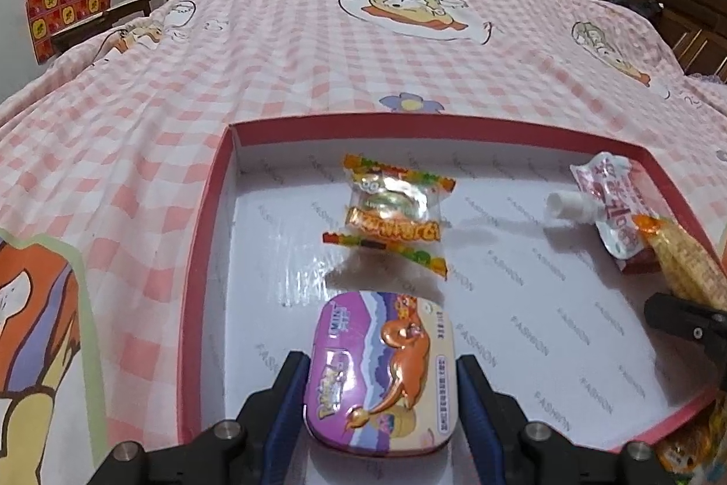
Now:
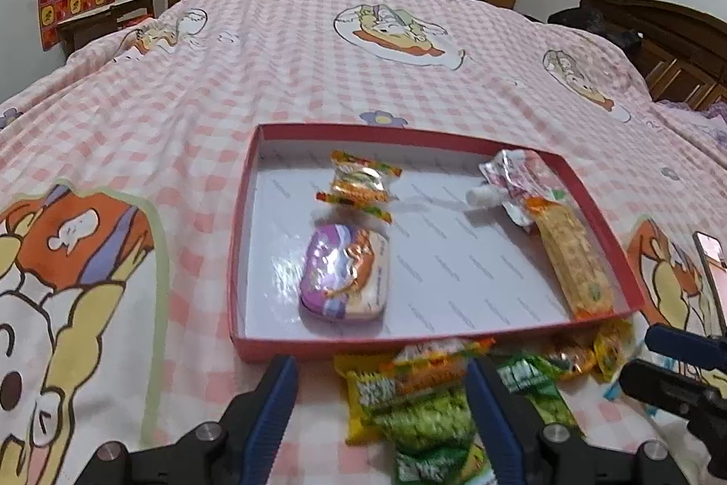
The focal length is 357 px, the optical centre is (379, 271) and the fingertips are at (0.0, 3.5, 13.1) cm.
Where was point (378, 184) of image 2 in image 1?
[421, 210]
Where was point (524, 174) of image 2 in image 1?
[626, 187]
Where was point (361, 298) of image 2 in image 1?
[416, 421]
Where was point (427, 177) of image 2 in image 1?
[485, 185]
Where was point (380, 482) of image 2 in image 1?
out of view
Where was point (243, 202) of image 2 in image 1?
[207, 247]
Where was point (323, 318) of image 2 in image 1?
[351, 457]
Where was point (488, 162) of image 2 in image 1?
[581, 165]
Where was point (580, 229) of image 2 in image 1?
[697, 247]
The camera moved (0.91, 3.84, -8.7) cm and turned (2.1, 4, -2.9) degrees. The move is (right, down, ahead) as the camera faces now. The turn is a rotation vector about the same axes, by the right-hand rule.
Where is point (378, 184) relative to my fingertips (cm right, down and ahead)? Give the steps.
In image 1: (421, 210)
Lens distortion: small
With the camera's turn undone = (421, 210) rotated by (-2.1, -4, 2.9) degrees = (398, 225)
Disparity in y = 225 - 184 = 41 px
Pixels from centre = 225 - 271 = -46 px
Depth = (focal length * move down - pixels from centre * move ahead) / disparity = (357 * 3.84 - (-46) * (-8.7)) / 41 = (1370.88 - 400.2) / 41 = 970.68 / 41 = 23.7 cm
Right of the camera = (x - centre x) * depth / focal length = (378 - 379) * 23.7 / 357 = -0.1 cm
Down from the camera = (y - centre y) * depth / focal length = (184 - 271) * 23.7 / 357 = -5.8 cm
Offset = (right, down, depth) - fingertips = (-0.1, -5.8, 23.7) - (0.0, 3.5, 13.1) = (-0.1, -9.3, 10.6) cm
Between the fingers? no
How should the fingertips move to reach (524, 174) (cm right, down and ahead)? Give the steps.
In image 1: (626, 187)
Lens distortion: too large to triangulate
Depth by eye ~ 27.3 cm
Right of the camera ~ 12.1 cm
Down from the camera ~ -8.1 cm
Offset = (right, down, depth) - fingertips = (12.1, -8.1, 27.3) - (0.0, 3.5, 13.1) = (12.1, -11.6, 14.2) cm
Between the fingers? no
